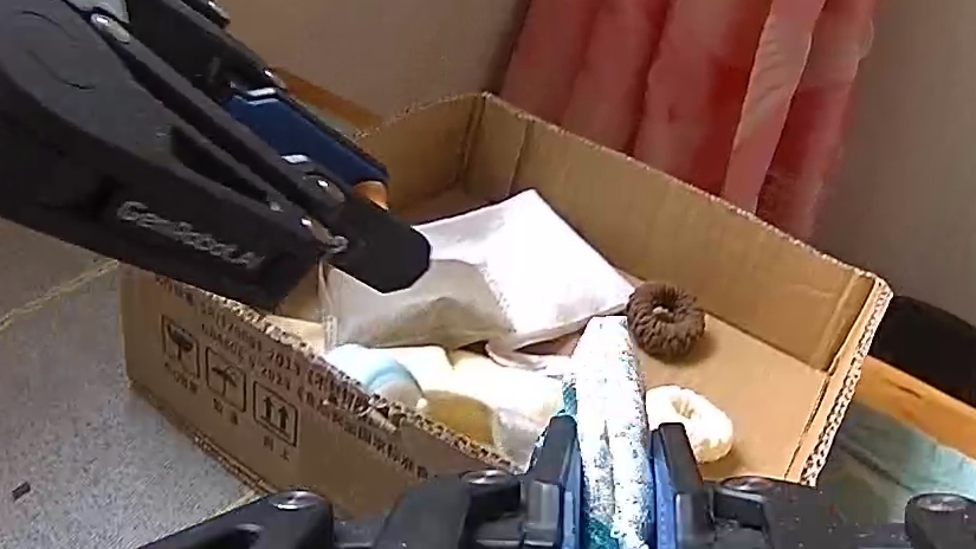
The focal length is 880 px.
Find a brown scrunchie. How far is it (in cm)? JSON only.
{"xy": [666, 320], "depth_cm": 43.1}
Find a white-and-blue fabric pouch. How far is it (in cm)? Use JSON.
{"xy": [619, 432], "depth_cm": 13.3}
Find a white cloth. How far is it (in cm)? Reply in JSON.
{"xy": [518, 266], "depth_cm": 42.6}
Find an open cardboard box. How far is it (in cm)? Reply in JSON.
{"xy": [530, 136], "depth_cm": 48.2}
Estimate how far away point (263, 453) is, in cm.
28.9
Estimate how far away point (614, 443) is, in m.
0.131
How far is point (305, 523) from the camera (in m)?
0.087
